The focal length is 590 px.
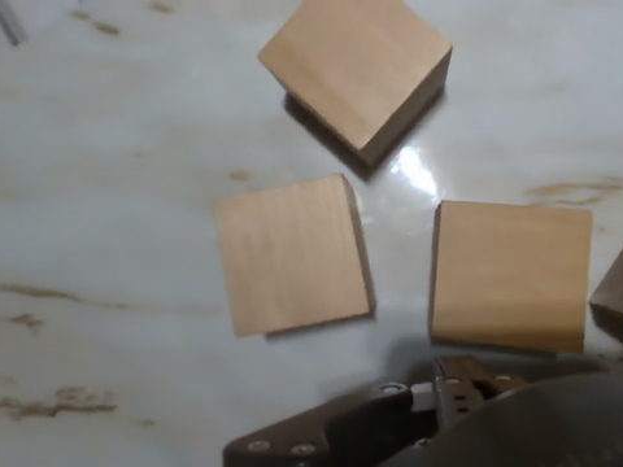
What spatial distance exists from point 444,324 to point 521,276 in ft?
0.120

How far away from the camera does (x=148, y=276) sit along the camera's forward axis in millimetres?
318

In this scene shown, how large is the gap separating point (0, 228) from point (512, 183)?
27.2 centimetres

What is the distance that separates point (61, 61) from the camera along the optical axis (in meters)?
0.329

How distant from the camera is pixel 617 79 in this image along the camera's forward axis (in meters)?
0.285

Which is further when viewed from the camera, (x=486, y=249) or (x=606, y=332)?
(x=606, y=332)

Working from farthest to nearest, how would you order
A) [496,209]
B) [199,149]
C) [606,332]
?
1. [199,149]
2. [606,332]
3. [496,209]

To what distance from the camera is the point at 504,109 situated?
29.3 centimetres

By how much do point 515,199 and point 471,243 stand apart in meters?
0.070

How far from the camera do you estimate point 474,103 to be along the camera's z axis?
0.969 ft

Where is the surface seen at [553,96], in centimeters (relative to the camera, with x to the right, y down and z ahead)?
(12.2, -6.9, 28.9)

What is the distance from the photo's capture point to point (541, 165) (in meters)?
0.289

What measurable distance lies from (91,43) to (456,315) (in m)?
0.241

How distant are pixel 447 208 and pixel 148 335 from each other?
17.4 cm

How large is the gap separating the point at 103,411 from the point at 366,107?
0.211m

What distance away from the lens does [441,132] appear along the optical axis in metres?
0.297

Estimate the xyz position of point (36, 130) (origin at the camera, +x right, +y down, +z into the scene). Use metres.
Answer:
(-0.147, -0.055, 0.329)

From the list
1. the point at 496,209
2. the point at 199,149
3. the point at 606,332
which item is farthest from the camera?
the point at 199,149

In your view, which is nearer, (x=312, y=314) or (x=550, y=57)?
(x=312, y=314)

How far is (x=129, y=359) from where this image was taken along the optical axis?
12.50 inches

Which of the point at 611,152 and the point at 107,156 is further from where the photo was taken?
the point at 107,156

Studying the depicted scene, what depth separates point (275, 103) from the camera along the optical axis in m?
0.311

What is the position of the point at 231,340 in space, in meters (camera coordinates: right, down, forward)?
(-0.041, 0.056, 0.310)
